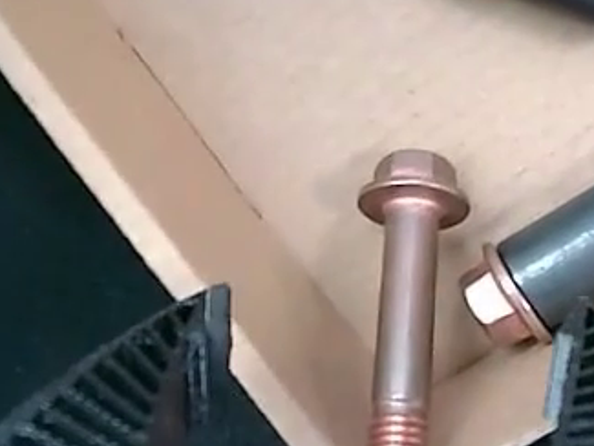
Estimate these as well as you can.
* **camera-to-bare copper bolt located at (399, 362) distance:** 15.0 cm.
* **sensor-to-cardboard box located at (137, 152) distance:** 16.5 cm.
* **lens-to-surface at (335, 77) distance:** 17.8 cm.
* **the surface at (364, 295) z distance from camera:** 18.7 cm.
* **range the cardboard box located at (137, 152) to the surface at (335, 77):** 4.6 cm.
